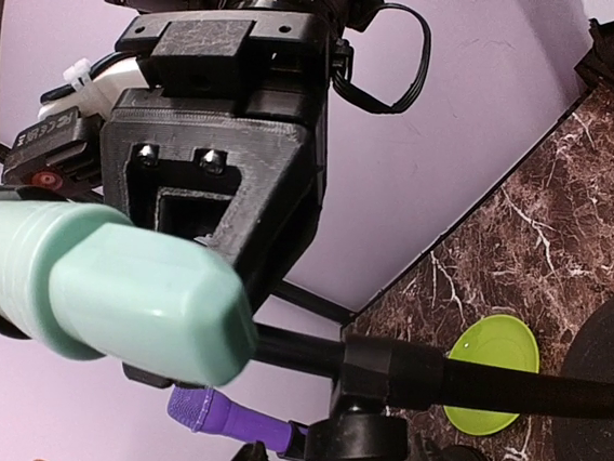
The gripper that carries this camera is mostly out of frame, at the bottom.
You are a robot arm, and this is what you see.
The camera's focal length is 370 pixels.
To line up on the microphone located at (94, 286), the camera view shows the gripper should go up.
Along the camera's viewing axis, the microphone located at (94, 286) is 4.8 cm out.
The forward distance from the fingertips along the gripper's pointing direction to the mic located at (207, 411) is 15.7 cm.
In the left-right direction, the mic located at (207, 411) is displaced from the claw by 11.2 cm to the left.
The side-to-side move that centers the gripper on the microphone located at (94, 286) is 3.8 cm to the left.
